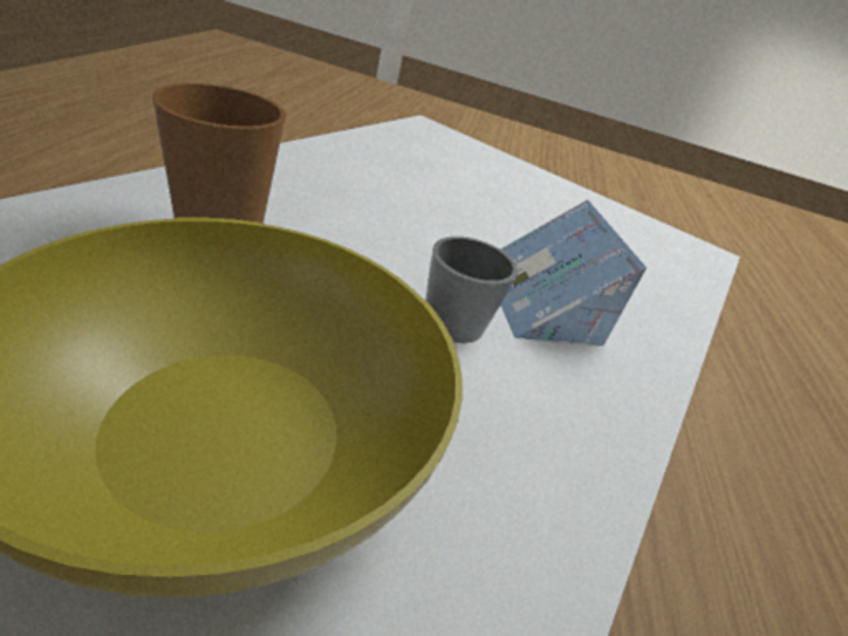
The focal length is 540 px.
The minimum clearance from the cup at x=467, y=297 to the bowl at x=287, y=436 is 4.4 centimeters.
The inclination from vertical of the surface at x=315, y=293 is 36 deg.
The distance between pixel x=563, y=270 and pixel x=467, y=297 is 10.0 centimeters.
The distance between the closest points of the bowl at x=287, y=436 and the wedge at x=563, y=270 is 11.1 centimeters.
